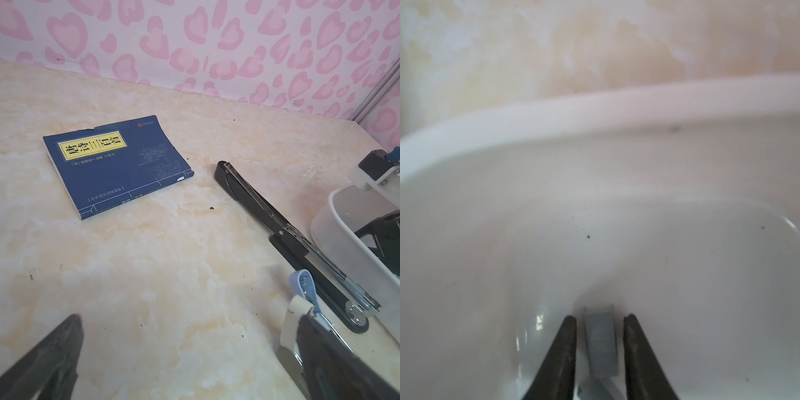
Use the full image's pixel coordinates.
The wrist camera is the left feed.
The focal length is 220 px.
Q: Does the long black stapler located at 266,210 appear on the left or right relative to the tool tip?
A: right
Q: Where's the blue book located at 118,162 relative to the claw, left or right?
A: left
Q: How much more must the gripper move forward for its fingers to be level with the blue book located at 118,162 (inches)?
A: roughly 10.3 inches
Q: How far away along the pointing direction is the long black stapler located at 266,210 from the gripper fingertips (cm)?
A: roughly 23.1 centimetres
